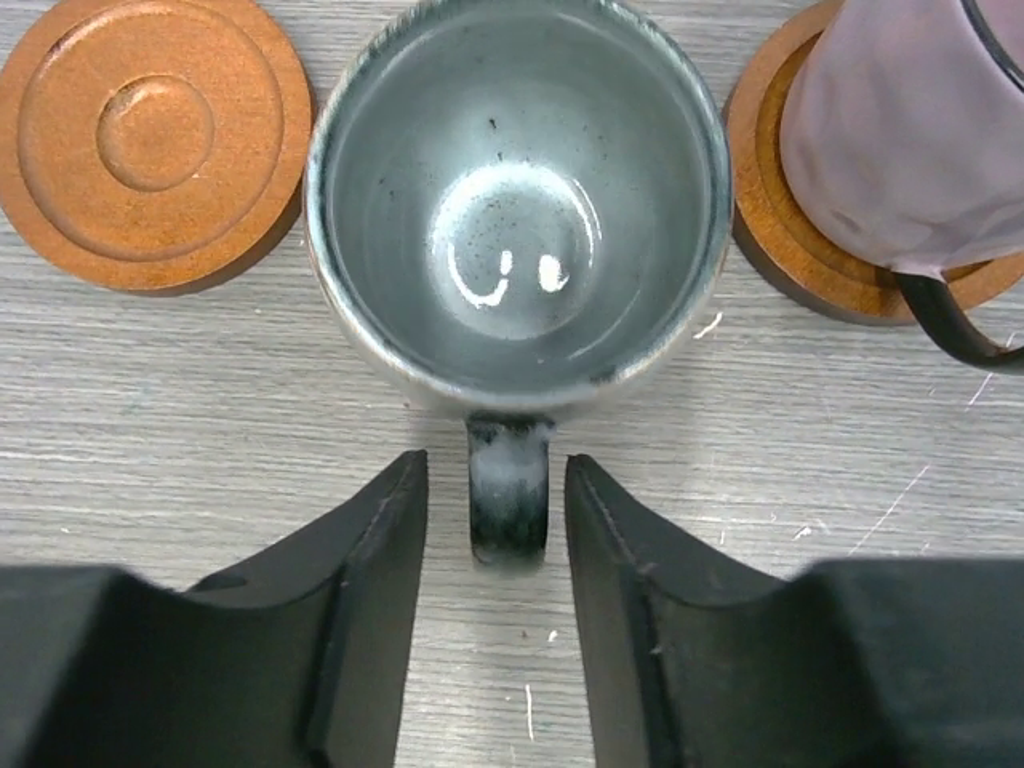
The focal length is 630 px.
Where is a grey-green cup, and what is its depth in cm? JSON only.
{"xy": [516, 192], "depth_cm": 14.5}
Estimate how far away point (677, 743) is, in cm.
6.3
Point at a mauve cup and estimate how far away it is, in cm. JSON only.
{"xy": [920, 130], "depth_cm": 13.5}
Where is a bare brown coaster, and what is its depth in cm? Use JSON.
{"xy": [152, 136], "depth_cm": 21.2}
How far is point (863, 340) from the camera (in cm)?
20.4
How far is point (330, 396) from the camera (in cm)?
20.8
